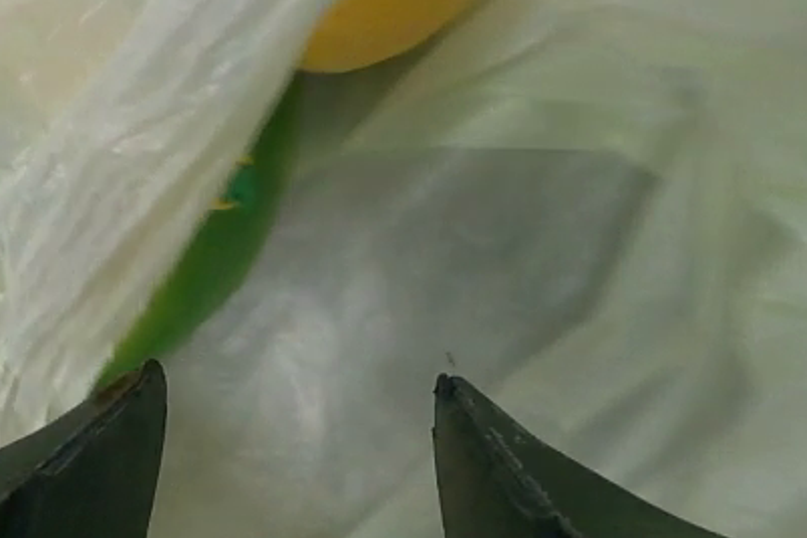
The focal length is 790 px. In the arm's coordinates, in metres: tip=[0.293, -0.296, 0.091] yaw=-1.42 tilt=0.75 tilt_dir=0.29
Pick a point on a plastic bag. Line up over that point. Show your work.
Plastic bag: pixel (661, 200)
Going straight down, the gripper lands at: (345, 320)
Error right in the picture ≈ 0.083 m
Error up in the picture ≈ 0.036 m
Picture right, in the arm's axes = (cos(yaw), sin(yaw)) = (cos(-1.42), sin(-1.42)) = (0.150, -0.989)
Picture up, in the arm's axes = (-sin(yaw), cos(yaw)) = (0.989, 0.150)
Move = error right · picture right + error up · picture up = 0.083 · (0.150, -0.989) + 0.036 · (0.989, 0.150) = (0.048, -0.077) m
Goal = tip + move = (0.293, -0.296) + (0.048, -0.077) = (0.341, -0.373) m
Length of the move = √(0.048² + (-0.077)²) = 0.091 m
Lined up to begin with (within 0.02 m)? 0.091 ≥ 0.02, so no
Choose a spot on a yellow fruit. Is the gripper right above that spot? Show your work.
Yellow fruit: pixel (369, 23)
Going straight down, the gripper lands at: (345, 320)
Error right in the picture ≈ 0.008 m
Error up in the picture ≈ 0.075 m
Picture right, in the arm's axes = (cos(yaw), sin(yaw)) = (cos(-1.42), sin(-1.42)) = (0.150, -0.989)
Picture up, in the arm's axes = (-sin(yaw), cos(yaw)) = (0.989, 0.150)
Move = error right · picture right + error up · picture up = 0.008 · (0.150, -0.989) + 0.075 · (0.989, 0.150) = (0.075, 0.003) m
Goal = tip + move = (0.293, -0.296) + (0.075, 0.003) = (0.368, -0.293) m
Length of the move = √(0.075² + 0.003²) = 0.075 m
Lined up (within 0.02 m)? 0.075 ≥ 0.02, so no
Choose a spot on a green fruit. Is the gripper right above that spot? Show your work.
Green fruit: pixel (204, 281)
Going straight down, the gripper lands at: (345, 320)
Error right in the picture ≈ -0.033 m
Error up in the picture ≈ 0.014 m
Picture right, in the arm's axes = (cos(yaw), sin(yaw)) = (cos(-1.42), sin(-1.42)) = (0.150, -0.989)
Picture up, in the arm's axes = (-sin(yaw), cos(yaw)) = (0.989, 0.150)
Move = error right · picture right + error up · picture up = -0.033 · (0.150, -0.989) + 0.014 · (0.989, 0.150) = (0.009, 0.035) m
Goal = tip + move = (0.293, -0.296) + (0.009, 0.035) = (0.302, -0.261) m
Length of the move = √(0.009² + 0.035²) = 0.036 m
Lined up (within 0.02 m)? 0.036 ≥ 0.02, so no
